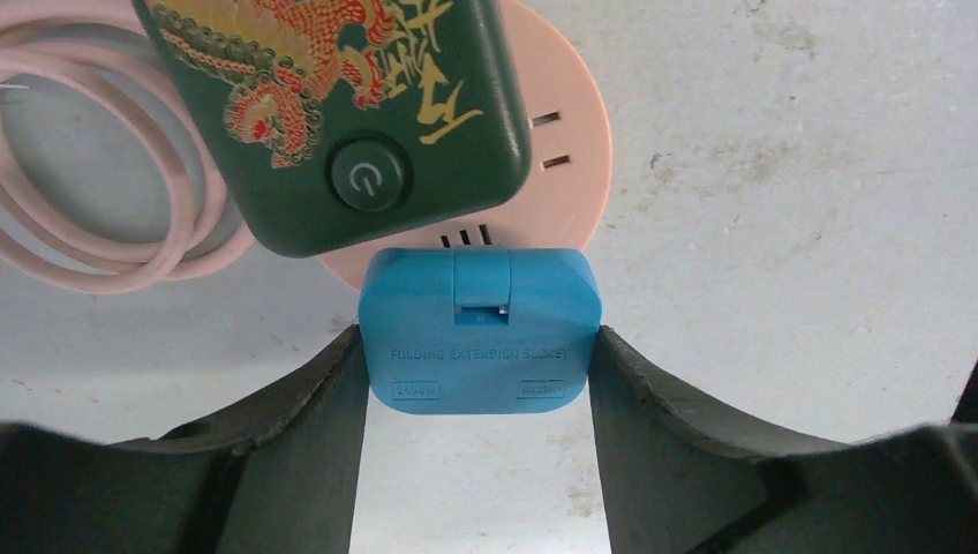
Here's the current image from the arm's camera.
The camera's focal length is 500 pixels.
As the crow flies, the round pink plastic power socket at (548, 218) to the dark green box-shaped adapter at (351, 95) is 8 cm.
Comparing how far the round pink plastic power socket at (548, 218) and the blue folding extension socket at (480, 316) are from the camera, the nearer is the blue folding extension socket.
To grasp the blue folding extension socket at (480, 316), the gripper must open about 6 cm.
